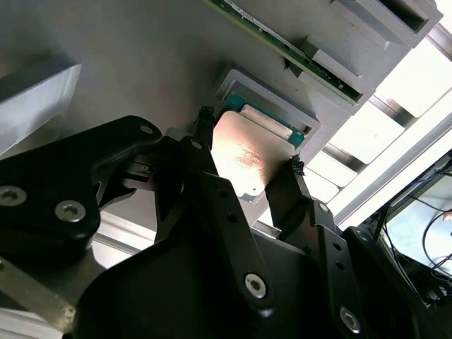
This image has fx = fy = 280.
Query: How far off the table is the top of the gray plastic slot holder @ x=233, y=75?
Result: 16 millimeters.
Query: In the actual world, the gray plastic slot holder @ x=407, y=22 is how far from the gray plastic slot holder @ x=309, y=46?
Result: 40 millimeters.
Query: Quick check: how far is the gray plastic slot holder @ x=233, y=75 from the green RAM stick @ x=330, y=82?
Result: 46 millimeters.
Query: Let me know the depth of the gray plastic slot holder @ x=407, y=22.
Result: 116 millimeters.
